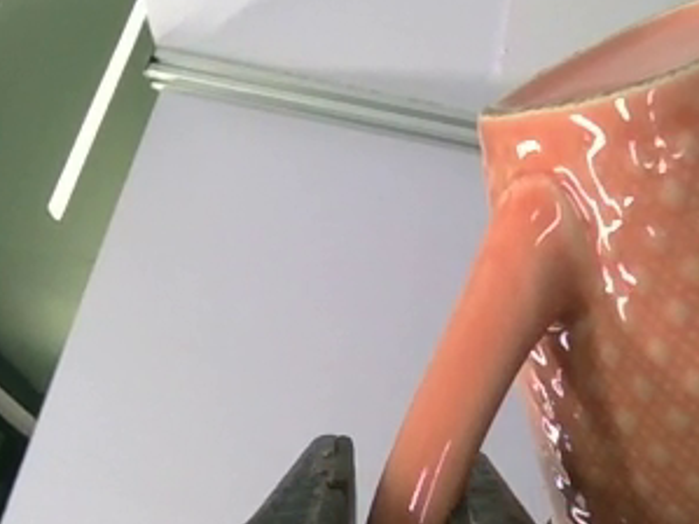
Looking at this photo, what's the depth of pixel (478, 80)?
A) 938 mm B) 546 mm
A) 938 mm
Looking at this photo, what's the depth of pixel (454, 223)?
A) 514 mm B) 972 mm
B) 972 mm
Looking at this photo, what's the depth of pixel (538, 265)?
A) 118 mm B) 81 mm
A) 118 mm
